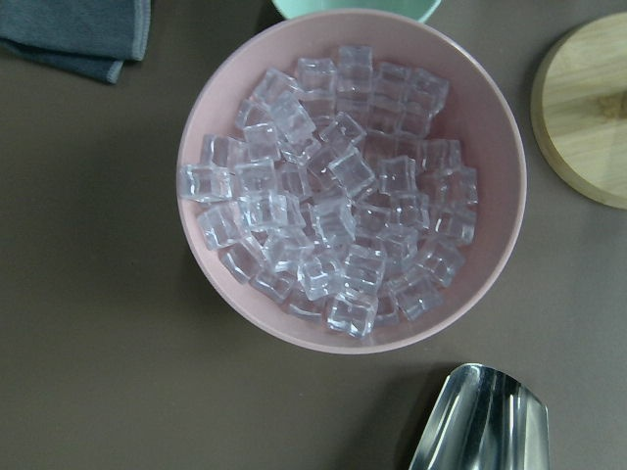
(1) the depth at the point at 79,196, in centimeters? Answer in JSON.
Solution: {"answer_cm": 38.5}
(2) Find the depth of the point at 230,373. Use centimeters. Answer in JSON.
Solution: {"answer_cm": 35.4}
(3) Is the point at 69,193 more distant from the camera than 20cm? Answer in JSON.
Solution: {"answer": true}
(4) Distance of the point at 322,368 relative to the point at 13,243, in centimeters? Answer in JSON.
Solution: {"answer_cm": 28.1}
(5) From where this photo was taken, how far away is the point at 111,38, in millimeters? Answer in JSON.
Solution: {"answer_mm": 389}
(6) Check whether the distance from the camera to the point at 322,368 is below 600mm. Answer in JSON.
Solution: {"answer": true}
